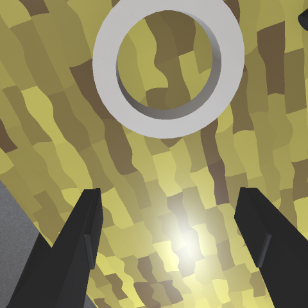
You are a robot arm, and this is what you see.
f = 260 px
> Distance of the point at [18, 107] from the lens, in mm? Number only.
216
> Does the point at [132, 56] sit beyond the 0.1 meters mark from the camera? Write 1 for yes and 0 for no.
1
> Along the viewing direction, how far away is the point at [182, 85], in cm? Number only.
21.7
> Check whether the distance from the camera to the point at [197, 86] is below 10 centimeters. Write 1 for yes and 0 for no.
0
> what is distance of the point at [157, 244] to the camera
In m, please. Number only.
0.306
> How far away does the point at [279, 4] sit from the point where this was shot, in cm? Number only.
19.3
